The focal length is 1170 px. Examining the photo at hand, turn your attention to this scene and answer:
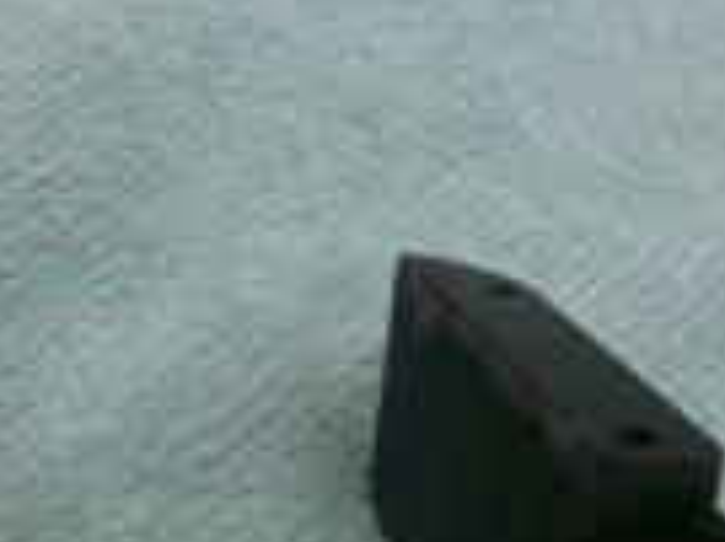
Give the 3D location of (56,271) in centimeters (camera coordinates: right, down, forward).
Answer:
(-2.7, 0.0, 10.1)

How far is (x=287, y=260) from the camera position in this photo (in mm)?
108

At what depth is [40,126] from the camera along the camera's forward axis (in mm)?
108

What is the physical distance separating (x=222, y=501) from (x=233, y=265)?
2.2 cm

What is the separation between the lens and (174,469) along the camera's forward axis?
9.5cm

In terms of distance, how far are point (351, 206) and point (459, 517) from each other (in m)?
0.037

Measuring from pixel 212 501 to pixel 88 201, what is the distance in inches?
1.19

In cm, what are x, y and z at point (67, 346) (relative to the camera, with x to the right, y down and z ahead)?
(-2.5, 0.6, 9.8)

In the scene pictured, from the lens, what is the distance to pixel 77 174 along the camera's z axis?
0.106 meters

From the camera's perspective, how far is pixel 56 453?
93 millimetres

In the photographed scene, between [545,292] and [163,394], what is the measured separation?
0.124ft

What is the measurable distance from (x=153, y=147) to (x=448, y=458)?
0.043 metres

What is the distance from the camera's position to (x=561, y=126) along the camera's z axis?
129mm

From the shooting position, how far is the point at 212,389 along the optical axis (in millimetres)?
100

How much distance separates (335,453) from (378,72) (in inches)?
1.73

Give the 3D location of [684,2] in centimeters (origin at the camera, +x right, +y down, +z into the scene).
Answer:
(3.4, -2.9, 14.5)

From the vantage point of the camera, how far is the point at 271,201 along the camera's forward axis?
112 mm

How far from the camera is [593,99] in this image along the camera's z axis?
133 mm
